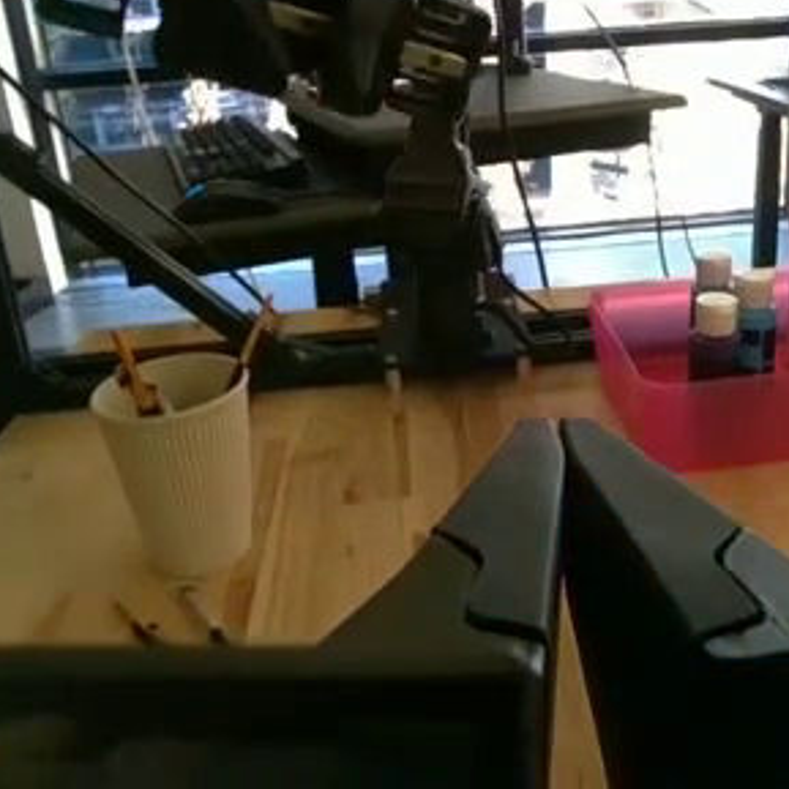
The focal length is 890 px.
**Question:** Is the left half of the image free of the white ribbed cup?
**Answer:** No.

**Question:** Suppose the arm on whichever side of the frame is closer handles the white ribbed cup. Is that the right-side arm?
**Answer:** No.

